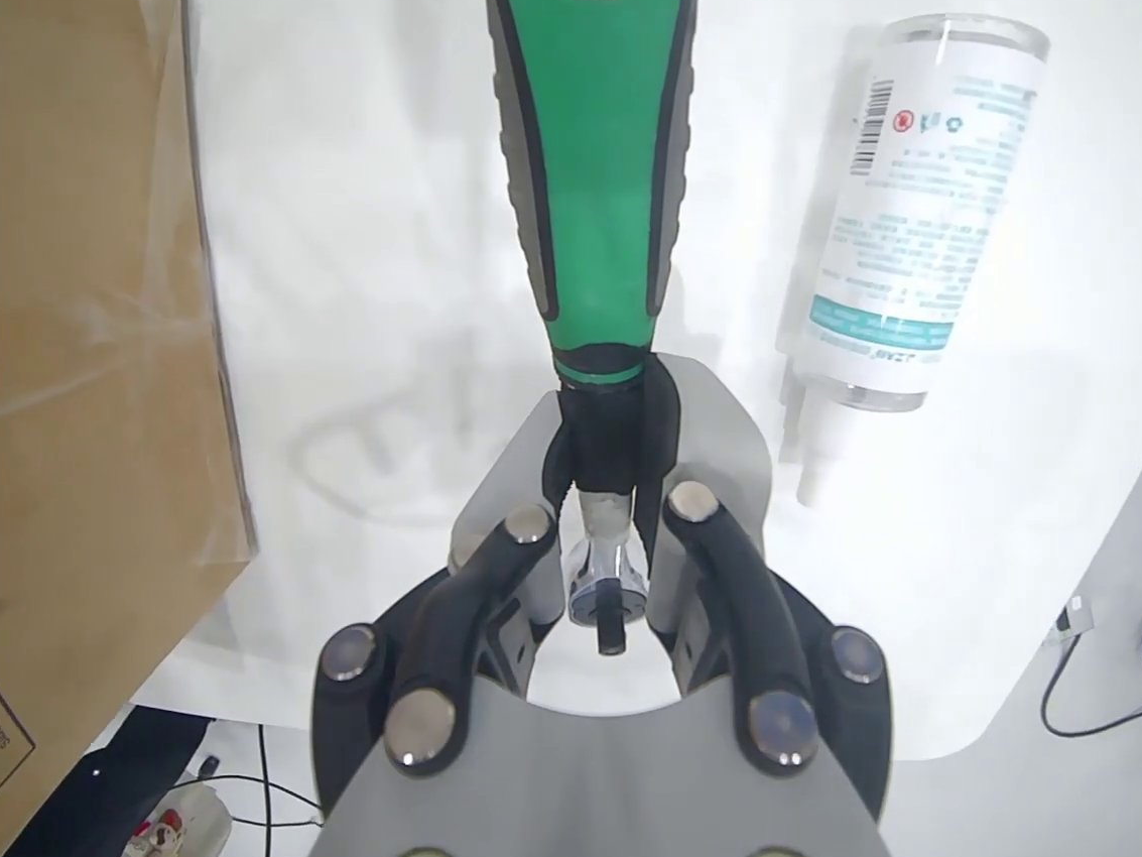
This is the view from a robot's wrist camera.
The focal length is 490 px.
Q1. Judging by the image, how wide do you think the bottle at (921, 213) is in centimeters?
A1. The bottle at (921, 213): about 3.6cm.

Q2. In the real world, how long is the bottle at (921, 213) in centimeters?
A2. Roughly 11.9cm.

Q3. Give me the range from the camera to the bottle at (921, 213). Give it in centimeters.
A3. Depth: 11.6cm.

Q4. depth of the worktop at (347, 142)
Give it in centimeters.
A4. About 14.4cm.

